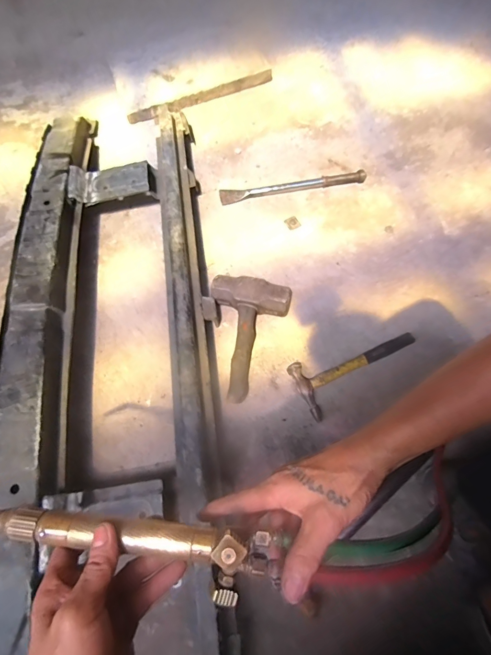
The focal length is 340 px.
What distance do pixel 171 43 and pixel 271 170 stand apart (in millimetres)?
588

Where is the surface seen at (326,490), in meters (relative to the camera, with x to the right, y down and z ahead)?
(0.068, 0.136, 0.286)

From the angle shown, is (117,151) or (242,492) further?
(117,151)

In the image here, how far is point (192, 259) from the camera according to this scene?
0.70 m

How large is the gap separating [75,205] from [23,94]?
2.051 ft

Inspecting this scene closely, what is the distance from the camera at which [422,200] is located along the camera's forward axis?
0.81 metres

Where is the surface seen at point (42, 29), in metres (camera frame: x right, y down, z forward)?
(-0.710, -1.044, 1.203)

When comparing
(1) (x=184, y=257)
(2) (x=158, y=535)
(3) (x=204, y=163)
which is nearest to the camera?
(2) (x=158, y=535)

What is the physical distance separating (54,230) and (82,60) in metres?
0.80

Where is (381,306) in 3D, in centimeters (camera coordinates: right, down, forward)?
(28.1, -4.3, 71.2)

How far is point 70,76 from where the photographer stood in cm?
108.6

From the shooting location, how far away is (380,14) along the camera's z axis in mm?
1134

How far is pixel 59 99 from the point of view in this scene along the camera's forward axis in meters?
1.05

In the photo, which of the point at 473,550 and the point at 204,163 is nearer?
the point at 473,550

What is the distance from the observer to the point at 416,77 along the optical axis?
98.0 cm

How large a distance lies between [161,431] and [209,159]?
0.69 m

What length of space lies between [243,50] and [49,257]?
0.87 m

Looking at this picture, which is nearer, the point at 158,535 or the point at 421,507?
the point at 158,535

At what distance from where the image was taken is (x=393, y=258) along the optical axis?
2.495ft

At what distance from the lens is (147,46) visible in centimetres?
105.5

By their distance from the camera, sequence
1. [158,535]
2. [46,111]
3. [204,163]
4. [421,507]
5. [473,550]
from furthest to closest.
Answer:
[46,111] → [204,163] → [421,507] → [473,550] → [158,535]

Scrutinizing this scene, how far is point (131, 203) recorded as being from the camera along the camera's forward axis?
852 millimetres

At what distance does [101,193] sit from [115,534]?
2.354 ft
